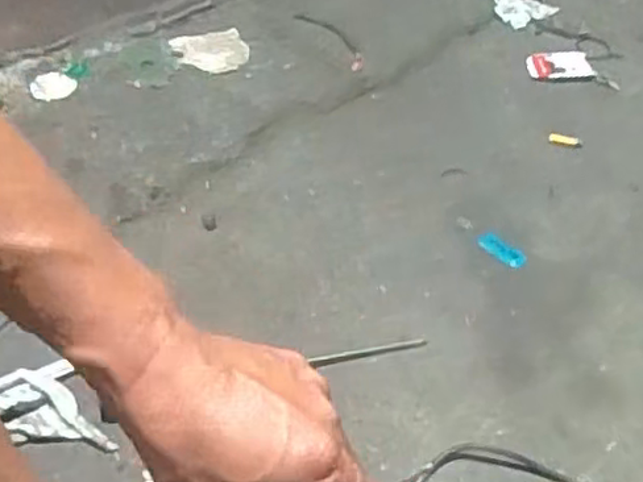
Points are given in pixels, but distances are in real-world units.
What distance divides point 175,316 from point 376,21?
2.600 ft

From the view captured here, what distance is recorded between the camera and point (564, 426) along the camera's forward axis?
718 mm

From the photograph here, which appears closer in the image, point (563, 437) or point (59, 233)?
point (59, 233)

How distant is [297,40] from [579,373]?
536 millimetres

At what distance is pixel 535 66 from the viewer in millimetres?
1015

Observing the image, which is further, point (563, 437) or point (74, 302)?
point (563, 437)

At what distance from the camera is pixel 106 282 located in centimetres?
30.2

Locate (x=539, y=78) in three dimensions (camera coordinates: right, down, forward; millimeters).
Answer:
(274, -204, 1008)

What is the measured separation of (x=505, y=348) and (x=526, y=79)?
0.395 m

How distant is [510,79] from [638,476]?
517 millimetres

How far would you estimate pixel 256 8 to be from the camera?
1.031 metres

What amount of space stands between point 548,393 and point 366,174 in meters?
0.324

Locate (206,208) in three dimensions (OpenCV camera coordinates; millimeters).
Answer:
(-125, -35, 872)

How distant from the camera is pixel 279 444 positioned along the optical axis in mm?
307

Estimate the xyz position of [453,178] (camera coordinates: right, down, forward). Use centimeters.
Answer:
(15.0, -7.1, 91.1)

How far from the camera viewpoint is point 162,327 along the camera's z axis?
31.5cm

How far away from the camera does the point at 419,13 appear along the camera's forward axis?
3.511ft

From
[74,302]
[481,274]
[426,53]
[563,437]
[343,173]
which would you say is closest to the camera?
[74,302]

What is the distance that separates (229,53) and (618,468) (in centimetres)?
64.4

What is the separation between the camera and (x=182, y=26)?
1.019 metres

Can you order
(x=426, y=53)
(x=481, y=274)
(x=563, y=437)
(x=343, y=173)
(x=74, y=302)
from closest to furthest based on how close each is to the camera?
(x=74, y=302) → (x=563, y=437) → (x=481, y=274) → (x=343, y=173) → (x=426, y=53)

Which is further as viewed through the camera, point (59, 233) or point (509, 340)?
point (509, 340)

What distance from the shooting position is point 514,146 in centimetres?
93.5
